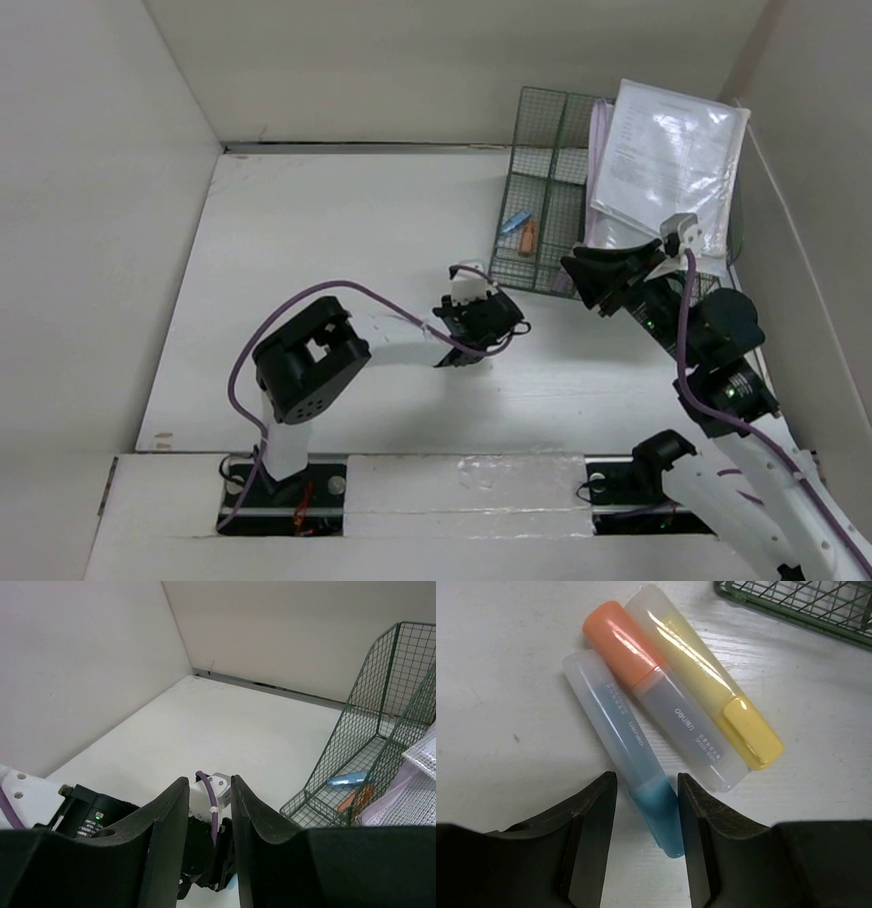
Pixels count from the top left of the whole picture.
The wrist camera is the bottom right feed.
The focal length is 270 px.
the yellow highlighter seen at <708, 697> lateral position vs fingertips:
Right 3.4cm.
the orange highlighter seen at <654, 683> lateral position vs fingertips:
Right 0.5cm.
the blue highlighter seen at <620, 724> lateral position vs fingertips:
Left 1.2cm.
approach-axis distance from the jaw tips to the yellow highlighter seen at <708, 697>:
2.9cm.
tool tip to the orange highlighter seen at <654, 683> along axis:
2.9cm.
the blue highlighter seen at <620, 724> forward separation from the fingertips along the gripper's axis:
1.2cm.
